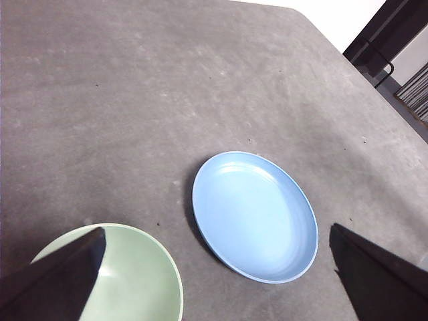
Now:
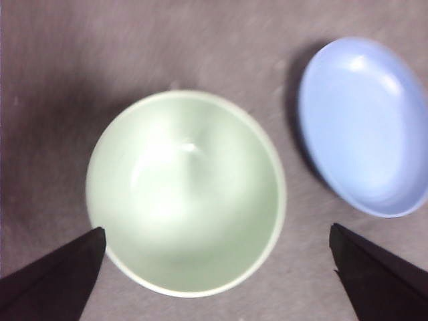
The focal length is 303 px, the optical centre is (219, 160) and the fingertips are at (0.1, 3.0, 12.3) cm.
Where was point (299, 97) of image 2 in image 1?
[193, 204]
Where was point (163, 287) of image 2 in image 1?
out of view
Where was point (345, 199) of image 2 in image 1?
[249, 278]
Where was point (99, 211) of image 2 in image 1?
out of view
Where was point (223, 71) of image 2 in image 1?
[129, 199]
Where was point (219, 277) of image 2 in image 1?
out of view
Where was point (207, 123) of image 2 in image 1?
[116, 244]
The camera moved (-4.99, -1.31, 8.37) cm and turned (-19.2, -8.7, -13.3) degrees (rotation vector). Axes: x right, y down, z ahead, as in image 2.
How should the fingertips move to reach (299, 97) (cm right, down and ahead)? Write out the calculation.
In image 1: (193, 204)
Lens distortion: small
With the camera's turn undone = (193, 204) rotated by (19.2, 8.7, 13.3) degrees = (242, 100)
Shift in x = 242 - 299 = -57 px
Pixels from centre = 242 - 219 = 23 px
Depth = (focal length * move right - pixels from centre * move ahead) / shift = (303 * (-4.99) - 23 * 8.37) / (-57) = (-1511.97 - 192.51) / (-57) = -1704.48 / (-57) = 29.9 cm
Right of the camera = (x - centre x) * depth / focal length = (299 - 219) * 29.9 / 303 = 7.9 cm
Down from the camera = (y - centre y) * depth / focal length = (97 - 160) * 29.9 / 303 = -6.2 cm
Offset = (right, down, depth) - fingertips = (7.9, -6.2, 29.9) - (0.1, 3.0, 12.3) = (7.8, -9.2, 17.6) cm
Between the fingers? no
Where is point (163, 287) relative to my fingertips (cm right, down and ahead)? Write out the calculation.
In image 1: out of view, so can't triangulate
Depth ~ 18.9 cm
Right of the camera ~ -3.4 cm
Down from the camera ~ 7.8 cm
Offset = (right, down, depth) - fingertips = (-3.4, 7.8, 18.9) - (0.1, 3.0, 12.3) = (-3.5, 4.8, 6.6) cm
Between the fingers? no
